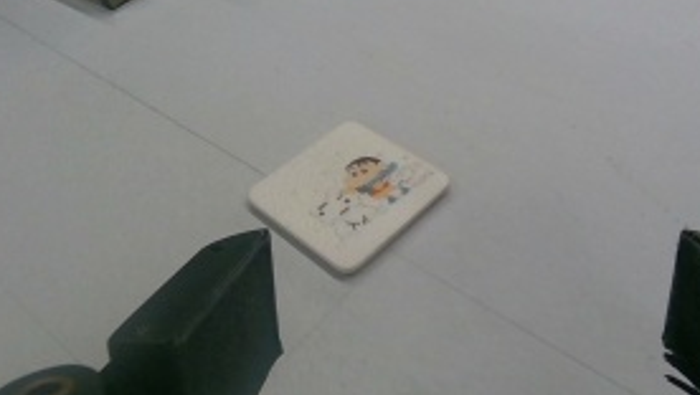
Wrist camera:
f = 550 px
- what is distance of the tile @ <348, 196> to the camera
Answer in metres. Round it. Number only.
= 0.21
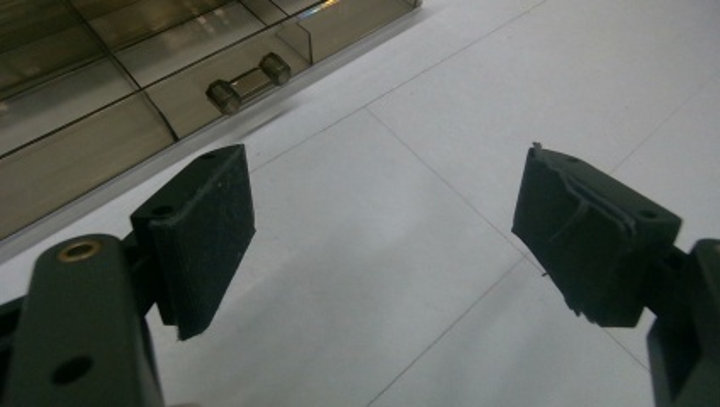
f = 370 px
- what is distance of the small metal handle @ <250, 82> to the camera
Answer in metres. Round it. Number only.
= 0.15
